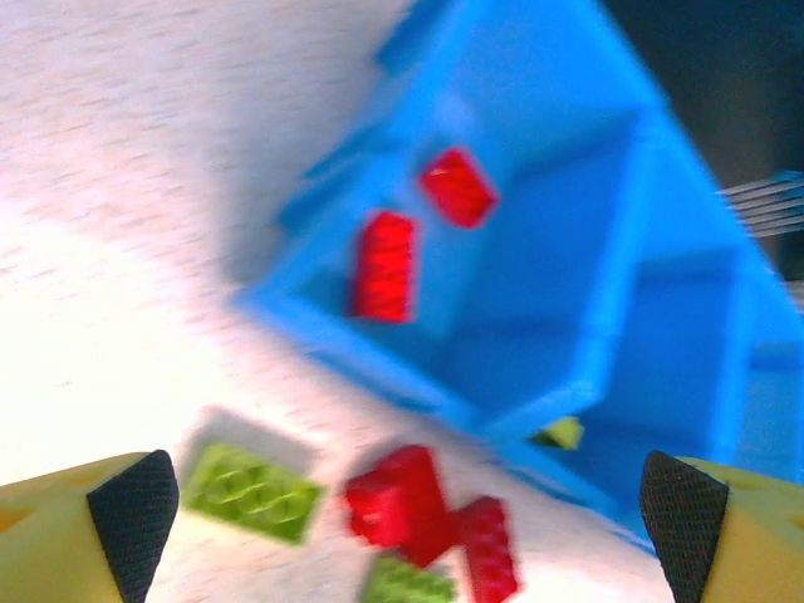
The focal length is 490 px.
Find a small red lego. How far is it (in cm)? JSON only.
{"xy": [454, 182], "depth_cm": 32.6}
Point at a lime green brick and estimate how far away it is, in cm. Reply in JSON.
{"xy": [249, 493], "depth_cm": 23.1}
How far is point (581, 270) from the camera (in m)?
0.278
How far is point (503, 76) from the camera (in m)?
0.326
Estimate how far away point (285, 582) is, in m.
0.257
